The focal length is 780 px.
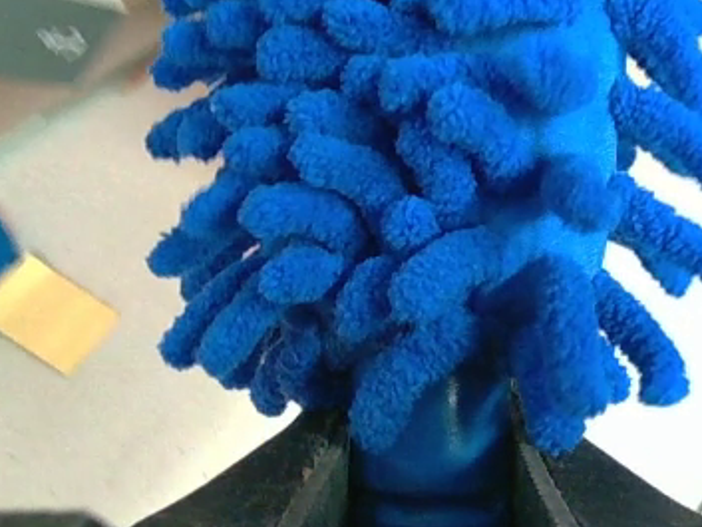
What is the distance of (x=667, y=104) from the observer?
107 mm

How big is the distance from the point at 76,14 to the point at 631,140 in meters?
0.226

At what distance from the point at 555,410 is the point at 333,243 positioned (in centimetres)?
3.7

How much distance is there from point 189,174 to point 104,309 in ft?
0.377

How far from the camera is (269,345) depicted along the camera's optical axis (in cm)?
12.1

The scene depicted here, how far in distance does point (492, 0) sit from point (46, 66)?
0.232 metres

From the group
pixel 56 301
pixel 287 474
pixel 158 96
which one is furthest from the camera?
pixel 158 96

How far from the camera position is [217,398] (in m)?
0.508

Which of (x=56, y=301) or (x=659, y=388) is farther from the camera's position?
(x=56, y=301)

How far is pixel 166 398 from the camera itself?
1.676ft

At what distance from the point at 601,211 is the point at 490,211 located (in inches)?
0.57

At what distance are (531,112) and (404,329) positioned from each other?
0.033 m

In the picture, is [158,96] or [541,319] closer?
[541,319]

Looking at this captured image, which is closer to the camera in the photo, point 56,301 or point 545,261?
point 545,261

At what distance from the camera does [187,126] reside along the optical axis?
0.402ft

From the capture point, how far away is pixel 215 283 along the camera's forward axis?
0.122m

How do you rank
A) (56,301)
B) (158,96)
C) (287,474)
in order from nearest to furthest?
(287,474) → (56,301) → (158,96)

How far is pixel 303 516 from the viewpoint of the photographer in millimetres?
80

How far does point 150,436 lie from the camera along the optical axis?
501 millimetres

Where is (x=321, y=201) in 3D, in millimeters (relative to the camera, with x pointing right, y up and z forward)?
(-4, 8, 107)

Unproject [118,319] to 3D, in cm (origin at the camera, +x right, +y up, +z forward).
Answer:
(-15.3, -3.7, 53.7)

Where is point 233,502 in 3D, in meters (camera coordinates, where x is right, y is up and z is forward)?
(-0.013, -0.026, 0.086)

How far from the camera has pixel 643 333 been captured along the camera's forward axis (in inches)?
4.29
